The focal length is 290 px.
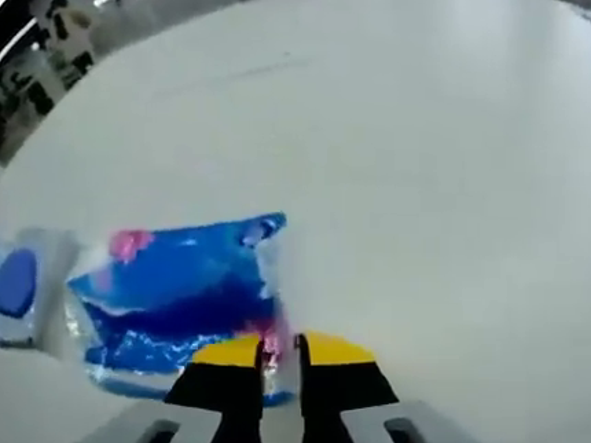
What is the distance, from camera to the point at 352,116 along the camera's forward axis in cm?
22.8

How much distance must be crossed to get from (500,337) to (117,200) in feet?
0.990

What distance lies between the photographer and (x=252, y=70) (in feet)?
1.071

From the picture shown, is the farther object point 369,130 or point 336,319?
point 369,130

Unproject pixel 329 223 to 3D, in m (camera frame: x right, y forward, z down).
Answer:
(0.020, 0.172, 0.001)

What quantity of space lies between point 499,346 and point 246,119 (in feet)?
0.863

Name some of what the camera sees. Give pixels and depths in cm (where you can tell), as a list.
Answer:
- pouch [13, 288]
- blue packet [177, 295]: 13.2 cm
- table [437, 131]: 19.9 cm

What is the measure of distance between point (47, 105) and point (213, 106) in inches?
173.86

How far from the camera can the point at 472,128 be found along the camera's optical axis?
19.4cm

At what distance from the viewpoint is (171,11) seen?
2.512 feet

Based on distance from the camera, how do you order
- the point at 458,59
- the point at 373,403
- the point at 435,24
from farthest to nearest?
the point at 435,24 > the point at 458,59 > the point at 373,403

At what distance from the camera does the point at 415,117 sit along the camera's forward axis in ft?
0.699

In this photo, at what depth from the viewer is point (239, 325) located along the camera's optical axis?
13.6 cm

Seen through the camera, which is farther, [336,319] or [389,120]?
[389,120]

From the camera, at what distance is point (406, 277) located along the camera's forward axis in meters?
0.142

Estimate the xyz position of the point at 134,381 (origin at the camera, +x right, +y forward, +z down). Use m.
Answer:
(-0.089, 0.129, 0.093)

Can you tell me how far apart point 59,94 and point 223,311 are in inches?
173.44

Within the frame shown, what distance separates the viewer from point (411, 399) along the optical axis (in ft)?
0.349
